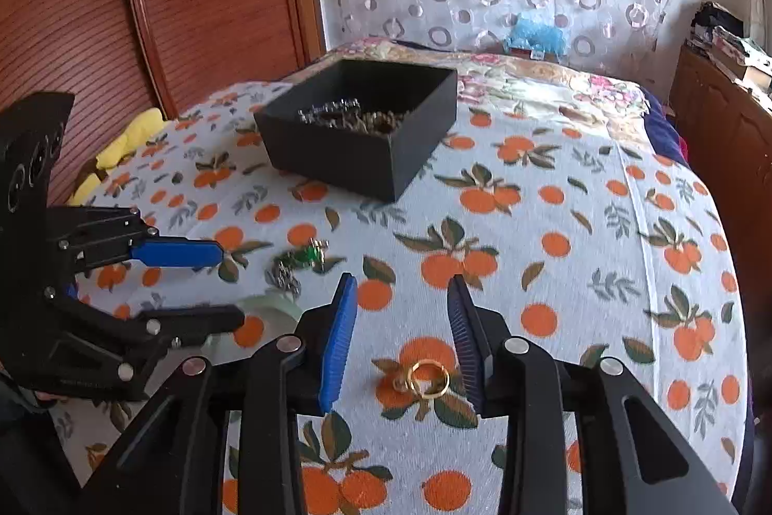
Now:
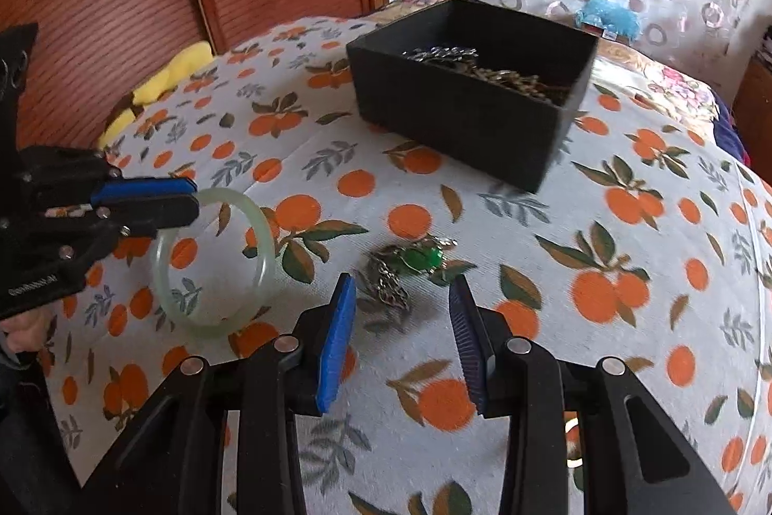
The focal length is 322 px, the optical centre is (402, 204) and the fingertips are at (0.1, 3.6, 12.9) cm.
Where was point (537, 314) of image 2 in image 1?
[391, 288]
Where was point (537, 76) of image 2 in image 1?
[402, 112]
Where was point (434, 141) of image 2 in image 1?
[322, 177]
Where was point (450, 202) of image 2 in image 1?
[331, 218]
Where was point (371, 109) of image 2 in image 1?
[277, 159]
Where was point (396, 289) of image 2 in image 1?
[291, 279]
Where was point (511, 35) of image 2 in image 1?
[387, 82]
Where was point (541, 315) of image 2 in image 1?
[394, 288]
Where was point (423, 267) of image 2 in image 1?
[307, 263]
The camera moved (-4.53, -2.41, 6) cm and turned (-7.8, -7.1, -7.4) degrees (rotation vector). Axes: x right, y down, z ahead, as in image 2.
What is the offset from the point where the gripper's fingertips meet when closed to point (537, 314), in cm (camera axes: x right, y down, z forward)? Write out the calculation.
In image 1: (391, 288)
Lens distortion: too large to triangulate
Depth: about 12.2 cm
Right of the camera: about 5.7 cm
Down from the camera: about 4.6 cm
From the fingertips = (right, down, depth) - fingertips = (5.7, 4.6, 12.2) - (0.1, 3.6, 12.9) = (5.6, 1.0, -0.7) cm
Between the fingers? no
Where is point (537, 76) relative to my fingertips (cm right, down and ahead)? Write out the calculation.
In image 1: (402, 112)
Lens distortion: too large to triangulate
Depth: about 21.1 cm
Right of the camera: about 10.1 cm
Down from the camera: about -9.6 cm
From the fingertips = (right, down, depth) - fingertips = (10.1, -9.6, 21.1) - (0.1, 3.6, 12.9) = (10.0, -13.2, 8.2) cm
Between the fingers? no
